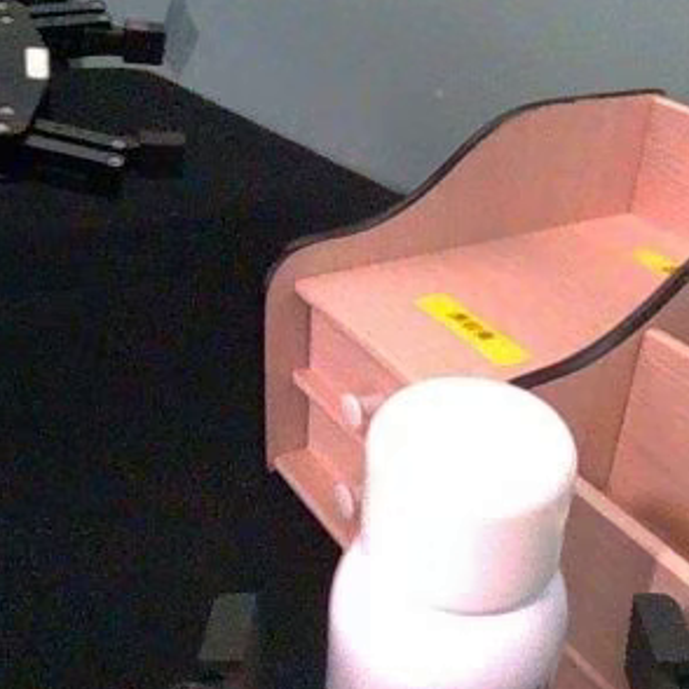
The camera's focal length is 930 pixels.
### Does the width of the cap exceed 5.1 centimeters? Yes or no?
No

### Length of the straight line joining the bottle at (446, 598) and the cap at (467, 453)? Measure in centimeters.
2.4 centimeters

### What's the distance from my viewpoint to the cap? Measure in centimeters.
14.8 centimeters

### What distance is the bottle from the camera at? Measure in centimeters.
14.9 centimeters

